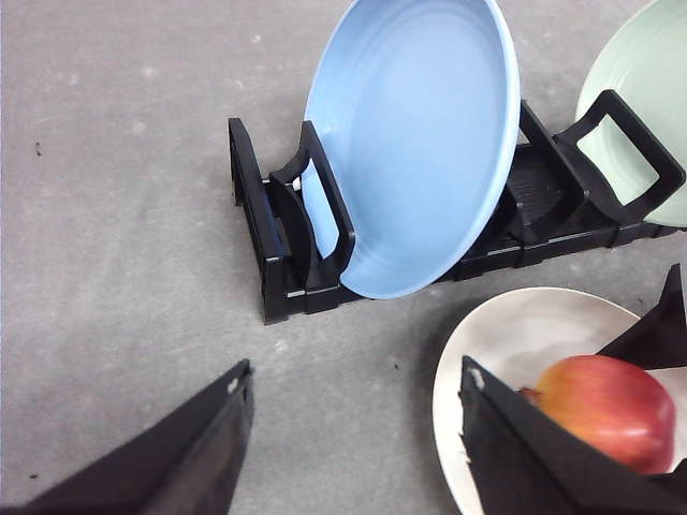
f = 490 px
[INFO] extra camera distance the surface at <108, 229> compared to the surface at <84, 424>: 7.5 cm
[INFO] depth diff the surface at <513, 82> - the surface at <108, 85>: -21.3 cm
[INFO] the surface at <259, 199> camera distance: 30.0 cm
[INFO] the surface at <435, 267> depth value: 26.6 cm
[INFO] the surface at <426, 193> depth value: 30.4 cm
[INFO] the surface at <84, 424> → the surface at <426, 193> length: 24.5 cm
